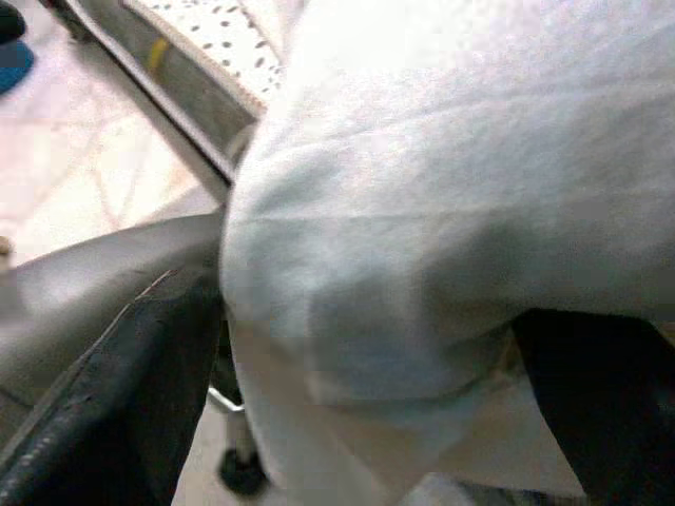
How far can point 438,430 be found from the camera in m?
0.096

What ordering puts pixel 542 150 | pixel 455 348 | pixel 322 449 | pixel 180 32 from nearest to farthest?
pixel 542 150 < pixel 455 348 < pixel 322 449 < pixel 180 32

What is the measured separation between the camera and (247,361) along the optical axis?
9.8 centimetres

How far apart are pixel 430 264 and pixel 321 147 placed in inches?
1.03

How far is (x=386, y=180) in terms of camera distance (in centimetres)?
6.4

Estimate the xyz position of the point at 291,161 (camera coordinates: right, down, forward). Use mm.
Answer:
(-8, -15, 72)

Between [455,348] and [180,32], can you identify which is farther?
[180,32]

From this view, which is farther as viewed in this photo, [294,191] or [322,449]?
[322,449]

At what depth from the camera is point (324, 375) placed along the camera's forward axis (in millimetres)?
85

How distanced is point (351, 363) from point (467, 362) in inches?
0.88

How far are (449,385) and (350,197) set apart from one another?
45 millimetres

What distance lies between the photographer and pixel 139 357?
0.062 metres

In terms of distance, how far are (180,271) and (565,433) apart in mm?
81

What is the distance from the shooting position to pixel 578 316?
2.74 inches

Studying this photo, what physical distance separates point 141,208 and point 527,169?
905 mm

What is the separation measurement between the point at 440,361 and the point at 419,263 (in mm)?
26

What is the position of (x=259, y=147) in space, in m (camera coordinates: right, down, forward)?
(-0.014, -0.018, 0.077)

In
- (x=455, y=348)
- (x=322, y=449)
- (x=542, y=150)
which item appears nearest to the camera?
(x=542, y=150)

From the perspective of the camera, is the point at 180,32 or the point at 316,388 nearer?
the point at 316,388

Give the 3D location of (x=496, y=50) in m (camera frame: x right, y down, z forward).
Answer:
(0.021, -0.027, 0.057)

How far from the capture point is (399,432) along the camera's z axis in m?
0.099

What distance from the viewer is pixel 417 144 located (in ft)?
0.202

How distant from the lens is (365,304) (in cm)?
6.9
